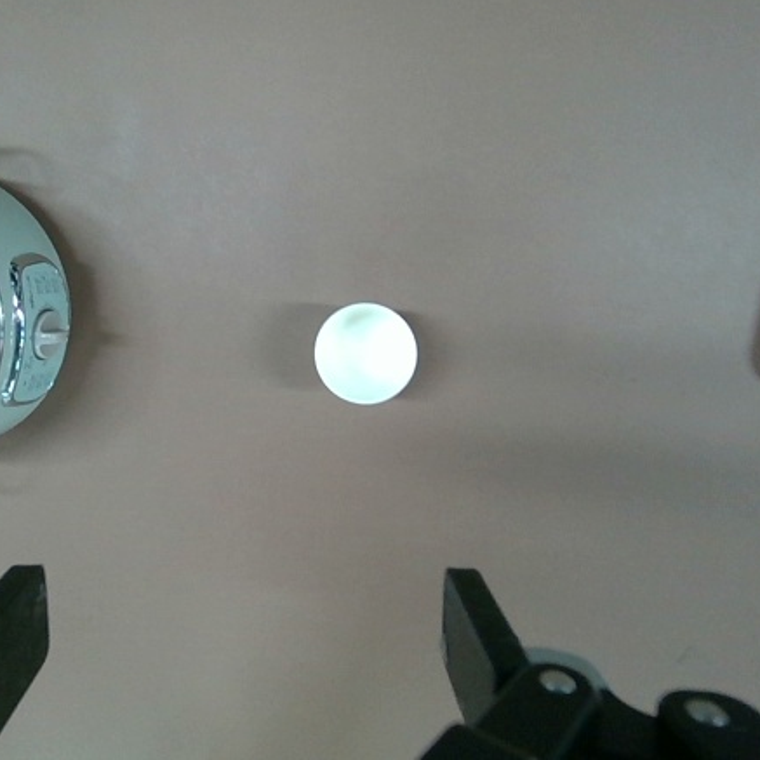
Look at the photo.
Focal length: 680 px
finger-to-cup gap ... 36.0 cm
